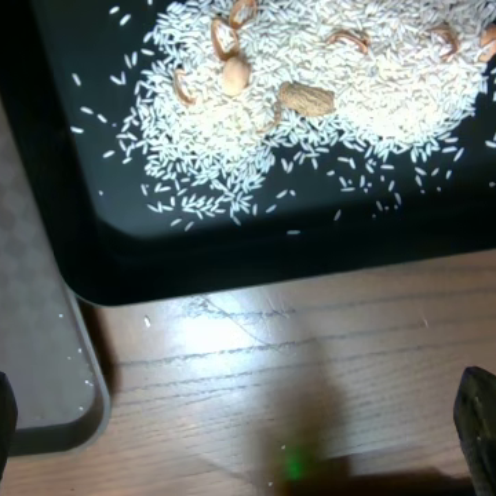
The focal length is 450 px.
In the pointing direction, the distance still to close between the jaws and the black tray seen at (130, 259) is 16.3 cm.
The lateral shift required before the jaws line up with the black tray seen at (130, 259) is 5.7 cm left.
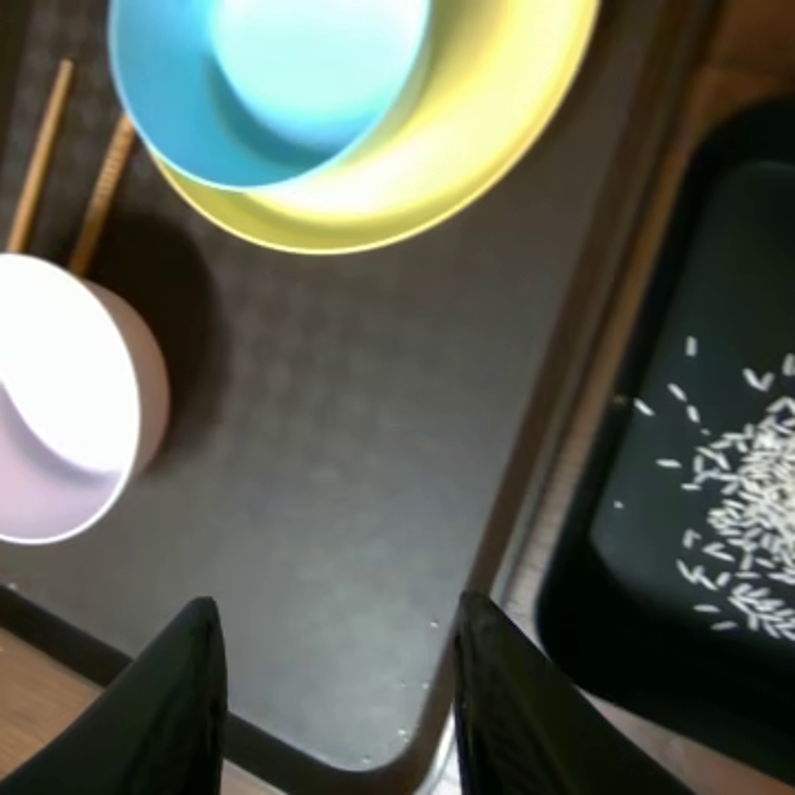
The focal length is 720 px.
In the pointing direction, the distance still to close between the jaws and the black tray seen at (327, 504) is 18.0 cm.
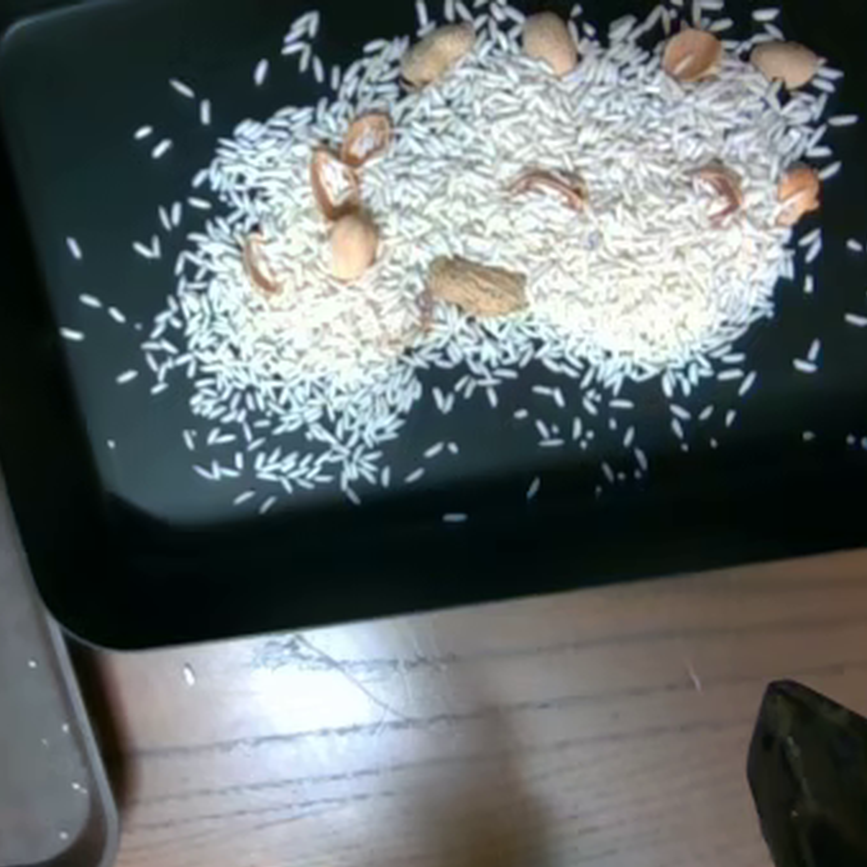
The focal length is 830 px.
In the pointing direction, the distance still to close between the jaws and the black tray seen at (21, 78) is 18.5 cm.
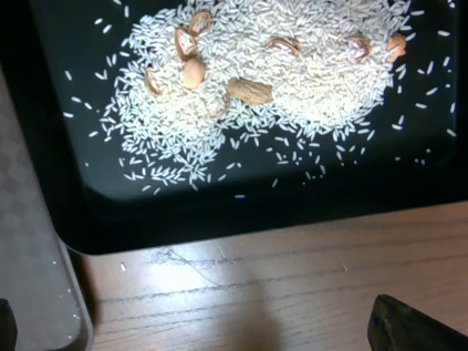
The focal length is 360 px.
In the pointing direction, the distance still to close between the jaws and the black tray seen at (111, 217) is 16.2 cm.
